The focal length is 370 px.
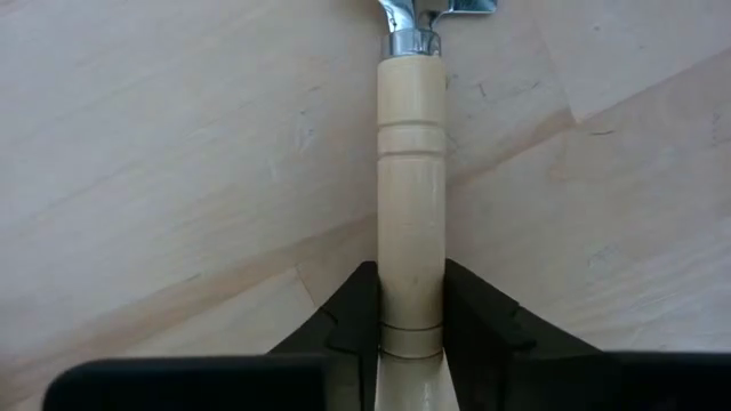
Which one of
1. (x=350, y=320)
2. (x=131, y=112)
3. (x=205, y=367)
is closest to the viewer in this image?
(x=205, y=367)

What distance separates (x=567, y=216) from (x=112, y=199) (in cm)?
12.3

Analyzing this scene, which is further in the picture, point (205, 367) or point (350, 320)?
point (350, 320)

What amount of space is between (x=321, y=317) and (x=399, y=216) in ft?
0.092

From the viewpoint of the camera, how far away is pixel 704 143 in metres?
0.101

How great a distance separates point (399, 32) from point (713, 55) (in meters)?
0.085

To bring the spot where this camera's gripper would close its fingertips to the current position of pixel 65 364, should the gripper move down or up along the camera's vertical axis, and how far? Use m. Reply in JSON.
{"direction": "down", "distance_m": 0.025}

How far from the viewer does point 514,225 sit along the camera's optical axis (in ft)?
0.337

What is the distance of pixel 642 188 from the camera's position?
0.103 meters

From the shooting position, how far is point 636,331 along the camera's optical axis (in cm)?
11.0

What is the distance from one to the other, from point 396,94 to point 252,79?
0.038m

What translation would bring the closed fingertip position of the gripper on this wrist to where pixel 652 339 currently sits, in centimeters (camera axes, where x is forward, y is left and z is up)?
(0.2, -7.6, -2.1)

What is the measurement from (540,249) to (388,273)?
0.048 metres

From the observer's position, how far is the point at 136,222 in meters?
0.098

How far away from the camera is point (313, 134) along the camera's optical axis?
9.6 cm

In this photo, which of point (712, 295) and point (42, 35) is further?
point (712, 295)

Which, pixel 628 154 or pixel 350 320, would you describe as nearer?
pixel 350 320

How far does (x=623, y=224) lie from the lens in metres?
0.104

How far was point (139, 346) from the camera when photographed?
104mm

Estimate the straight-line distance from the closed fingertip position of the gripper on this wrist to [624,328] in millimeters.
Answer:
69

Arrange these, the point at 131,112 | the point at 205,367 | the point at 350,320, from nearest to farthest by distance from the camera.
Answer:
the point at 205,367
the point at 350,320
the point at 131,112

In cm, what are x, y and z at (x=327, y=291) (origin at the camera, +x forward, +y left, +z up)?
(10.3, 1.2, -2.3)

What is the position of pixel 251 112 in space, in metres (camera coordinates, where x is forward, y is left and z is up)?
(0.094, 0.030, 0.025)

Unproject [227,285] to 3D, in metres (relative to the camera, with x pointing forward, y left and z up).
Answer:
(0.102, 0.039, -0.021)

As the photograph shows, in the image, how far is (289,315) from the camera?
10.4 cm

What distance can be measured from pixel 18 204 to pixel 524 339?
0.124 m

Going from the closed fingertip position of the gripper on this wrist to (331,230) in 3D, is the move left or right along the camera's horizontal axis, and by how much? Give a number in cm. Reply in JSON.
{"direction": "left", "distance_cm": 2.0}
